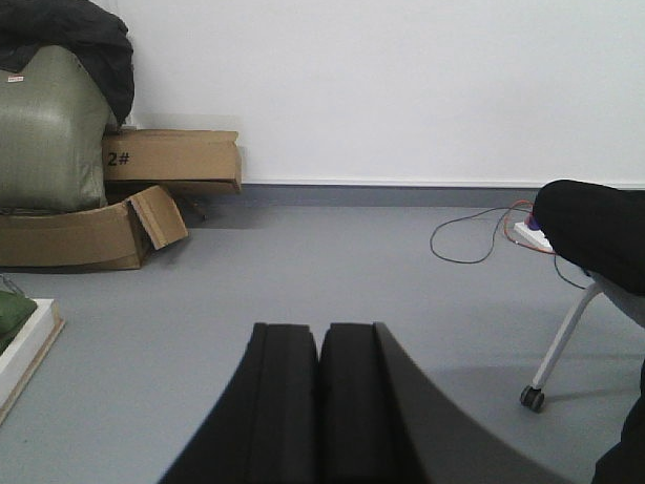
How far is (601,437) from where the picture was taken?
124.9 cm

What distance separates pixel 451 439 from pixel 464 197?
234.1 cm

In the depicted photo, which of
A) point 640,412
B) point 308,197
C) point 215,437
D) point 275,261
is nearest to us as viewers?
point 215,437

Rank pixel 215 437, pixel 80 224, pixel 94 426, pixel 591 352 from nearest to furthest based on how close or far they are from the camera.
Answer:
pixel 215 437
pixel 94 426
pixel 591 352
pixel 80 224

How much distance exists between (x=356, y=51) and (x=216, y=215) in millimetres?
885

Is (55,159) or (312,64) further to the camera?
(312,64)

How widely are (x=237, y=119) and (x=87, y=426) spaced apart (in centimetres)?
131.5

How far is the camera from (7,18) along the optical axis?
1641 millimetres

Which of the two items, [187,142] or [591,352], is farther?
[187,142]

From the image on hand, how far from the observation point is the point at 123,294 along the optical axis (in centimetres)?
170.0

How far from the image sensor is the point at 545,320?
163.8 cm

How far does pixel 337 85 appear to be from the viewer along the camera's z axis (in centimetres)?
206.4

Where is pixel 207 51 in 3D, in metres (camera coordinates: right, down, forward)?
(-0.443, -0.734, 1.990)

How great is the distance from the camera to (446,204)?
7.699 feet

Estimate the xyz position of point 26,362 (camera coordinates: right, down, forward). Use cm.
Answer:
(-76.0, 31.0, 135.7)

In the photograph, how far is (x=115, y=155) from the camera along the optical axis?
190.9cm

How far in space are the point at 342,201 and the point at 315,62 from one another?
0.617 meters

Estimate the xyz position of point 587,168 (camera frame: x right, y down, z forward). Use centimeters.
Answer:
(115.1, -32.1, 228.0)

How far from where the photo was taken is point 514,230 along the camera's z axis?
215.4 cm

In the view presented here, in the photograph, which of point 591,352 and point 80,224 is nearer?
point 591,352

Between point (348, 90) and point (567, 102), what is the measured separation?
2.927 feet

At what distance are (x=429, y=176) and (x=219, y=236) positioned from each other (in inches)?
37.26

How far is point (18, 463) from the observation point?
113.6 centimetres
